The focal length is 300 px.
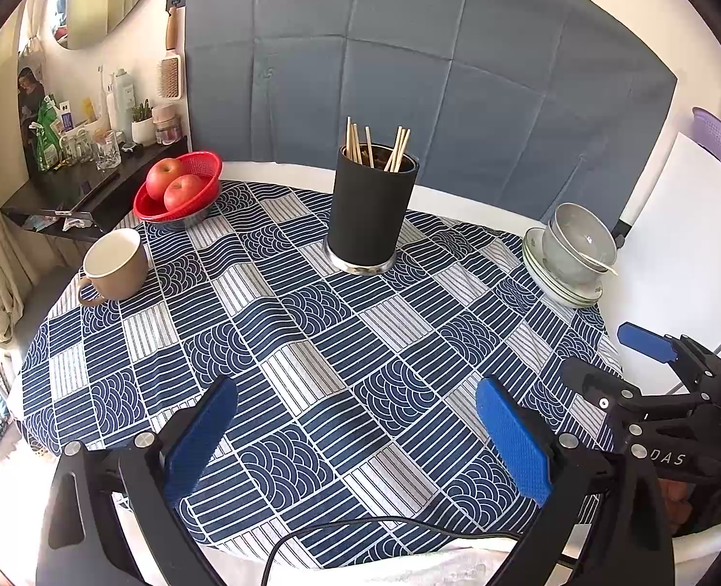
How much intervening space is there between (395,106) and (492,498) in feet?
2.195

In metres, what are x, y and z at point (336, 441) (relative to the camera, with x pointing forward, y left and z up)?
(0.274, 0.024, -0.150)

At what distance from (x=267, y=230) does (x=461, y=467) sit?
448 millimetres

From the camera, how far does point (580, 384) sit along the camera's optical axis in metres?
0.125

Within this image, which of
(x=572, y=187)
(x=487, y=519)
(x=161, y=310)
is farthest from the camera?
(x=572, y=187)

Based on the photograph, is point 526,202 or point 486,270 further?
point 526,202

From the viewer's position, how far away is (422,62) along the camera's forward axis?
438 millimetres

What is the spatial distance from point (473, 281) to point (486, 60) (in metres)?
0.446

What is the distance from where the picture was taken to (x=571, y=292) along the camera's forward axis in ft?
1.397

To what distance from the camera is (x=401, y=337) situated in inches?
14.64

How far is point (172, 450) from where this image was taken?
61 millimetres

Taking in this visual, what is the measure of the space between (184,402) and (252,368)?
3.54 inches

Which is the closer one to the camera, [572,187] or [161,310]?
[161,310]

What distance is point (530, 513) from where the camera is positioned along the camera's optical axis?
22.9cm

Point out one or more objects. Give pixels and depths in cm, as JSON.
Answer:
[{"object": "holder", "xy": [370, 207], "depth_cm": 36.2}]

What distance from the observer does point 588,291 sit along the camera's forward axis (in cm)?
43.8

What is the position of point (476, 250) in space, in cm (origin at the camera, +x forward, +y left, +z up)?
(53.7, -22.4, 8.2)

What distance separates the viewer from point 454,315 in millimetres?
414
